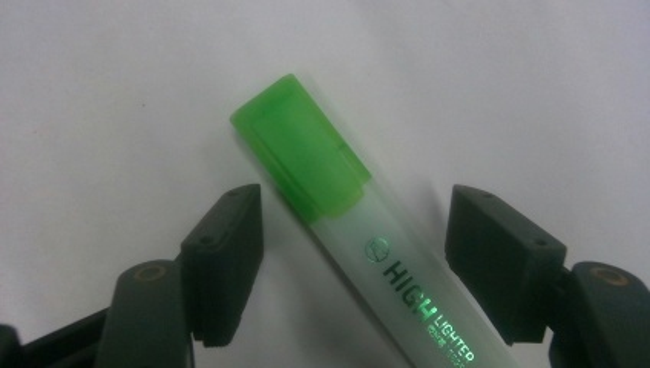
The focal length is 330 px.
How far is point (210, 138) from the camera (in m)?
0.107
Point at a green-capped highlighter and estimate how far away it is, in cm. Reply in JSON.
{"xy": [443, 335], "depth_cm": 9.5}
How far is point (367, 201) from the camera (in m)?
0.096
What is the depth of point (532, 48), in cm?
11.8
